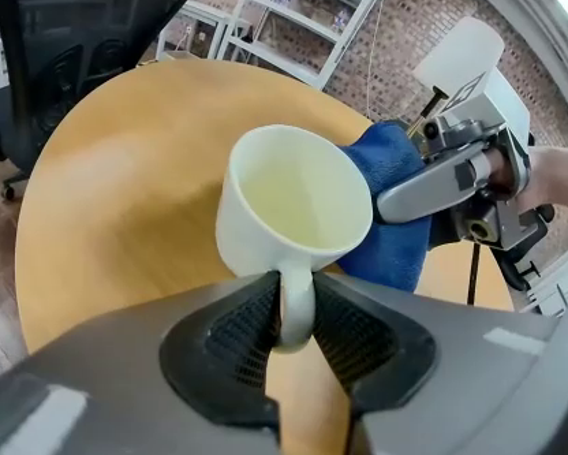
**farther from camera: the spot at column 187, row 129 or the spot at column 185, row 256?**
The spot at column 187, row 129.

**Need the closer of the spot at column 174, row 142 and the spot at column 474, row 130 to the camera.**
The spot at column 474, row 130.

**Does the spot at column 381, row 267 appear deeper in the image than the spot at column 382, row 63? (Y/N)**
N.

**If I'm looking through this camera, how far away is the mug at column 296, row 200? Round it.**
Roughly 6 in.

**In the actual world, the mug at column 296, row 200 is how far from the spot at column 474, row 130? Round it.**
Roughly 6 in.

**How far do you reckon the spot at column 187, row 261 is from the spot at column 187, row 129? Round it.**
Roughly 7 in.

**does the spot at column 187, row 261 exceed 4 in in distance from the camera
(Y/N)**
Y.

